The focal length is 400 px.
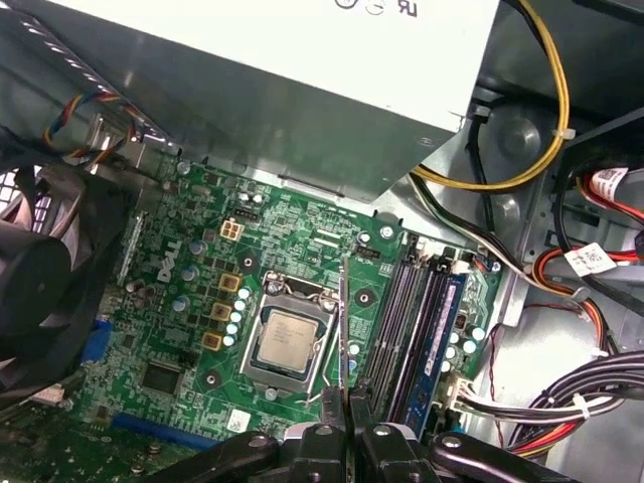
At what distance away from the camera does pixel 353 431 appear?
0.114 meters

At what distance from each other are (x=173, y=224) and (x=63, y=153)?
0.247 feet

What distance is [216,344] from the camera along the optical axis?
23.8 centimetres

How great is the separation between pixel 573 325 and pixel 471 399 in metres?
0.107

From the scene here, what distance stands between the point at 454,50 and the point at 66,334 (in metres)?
0.193

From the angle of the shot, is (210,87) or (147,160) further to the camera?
(147,160)

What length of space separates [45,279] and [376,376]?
17.9 cm

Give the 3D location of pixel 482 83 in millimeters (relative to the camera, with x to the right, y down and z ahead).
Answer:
(107, -109, 263)

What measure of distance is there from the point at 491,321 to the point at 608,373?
0.074 meters

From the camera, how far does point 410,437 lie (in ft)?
0.351

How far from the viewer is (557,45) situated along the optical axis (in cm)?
20.0

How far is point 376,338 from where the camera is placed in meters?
0.242

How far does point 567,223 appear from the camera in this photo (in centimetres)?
25.9

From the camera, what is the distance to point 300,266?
0.811 ft

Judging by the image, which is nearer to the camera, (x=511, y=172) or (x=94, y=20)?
(x=94, y=20)

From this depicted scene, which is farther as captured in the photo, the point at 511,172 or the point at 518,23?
the point at 511,172

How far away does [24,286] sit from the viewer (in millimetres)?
137

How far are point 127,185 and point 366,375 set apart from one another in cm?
17.5

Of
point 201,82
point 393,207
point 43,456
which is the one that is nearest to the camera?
point 201,82

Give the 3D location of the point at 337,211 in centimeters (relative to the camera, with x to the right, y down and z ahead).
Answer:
(1.1, -2.2, 25.0)

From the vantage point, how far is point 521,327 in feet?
0.880

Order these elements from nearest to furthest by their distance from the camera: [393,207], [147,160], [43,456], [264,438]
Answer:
[264,438] → [43,456] → [147,160] → [393,207]

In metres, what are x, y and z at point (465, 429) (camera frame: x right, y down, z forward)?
(0.095, 0.119, 0.259)
